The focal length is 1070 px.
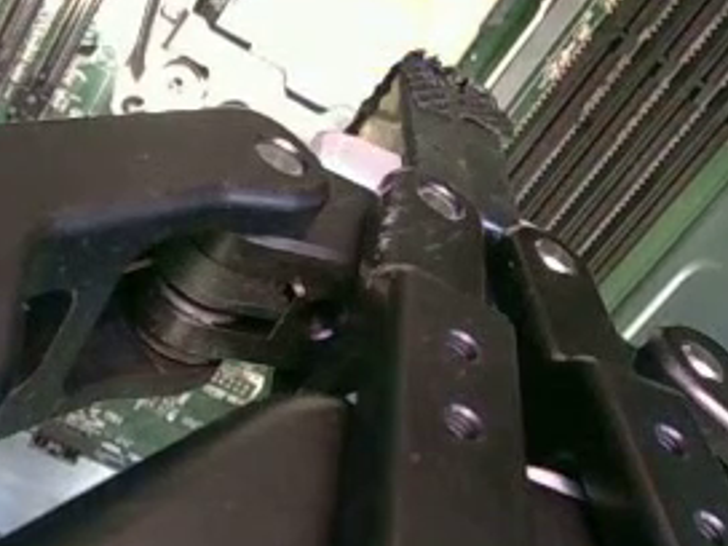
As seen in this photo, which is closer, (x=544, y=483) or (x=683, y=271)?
(x=544, y=483)

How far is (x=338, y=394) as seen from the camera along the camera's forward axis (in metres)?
0.10

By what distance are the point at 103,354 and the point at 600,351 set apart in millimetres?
51

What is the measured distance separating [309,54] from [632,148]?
7.2 cm

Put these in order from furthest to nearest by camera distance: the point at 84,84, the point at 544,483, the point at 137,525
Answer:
the point at 84,84
the point at 544,483
the point at 137,525

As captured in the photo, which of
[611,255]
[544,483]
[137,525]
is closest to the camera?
[137,525]

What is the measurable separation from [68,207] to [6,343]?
18mm

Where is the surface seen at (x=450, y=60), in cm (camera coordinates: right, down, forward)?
(1.7, -4.2, 20.7)

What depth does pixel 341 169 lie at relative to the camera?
13.2cm

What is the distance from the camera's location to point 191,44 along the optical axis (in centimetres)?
20.6

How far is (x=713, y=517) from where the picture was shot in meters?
0.09

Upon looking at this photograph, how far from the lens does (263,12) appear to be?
201 mm

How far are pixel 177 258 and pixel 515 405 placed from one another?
3.7cm

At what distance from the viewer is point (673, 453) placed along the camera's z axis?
0.09 m

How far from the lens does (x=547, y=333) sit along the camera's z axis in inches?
4.42

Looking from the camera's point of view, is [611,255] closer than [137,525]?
No

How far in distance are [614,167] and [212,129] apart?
0.14 meters

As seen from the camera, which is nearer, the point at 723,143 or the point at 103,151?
the point at 103,151

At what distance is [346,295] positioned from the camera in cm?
11.5

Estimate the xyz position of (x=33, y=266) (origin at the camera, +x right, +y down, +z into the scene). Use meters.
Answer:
(-0.026, -0.001, 0.083)

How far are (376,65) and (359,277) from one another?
10.5cm

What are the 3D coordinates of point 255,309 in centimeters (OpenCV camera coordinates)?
(-1.1, 0.4, 11.1)

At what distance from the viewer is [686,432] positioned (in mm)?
99
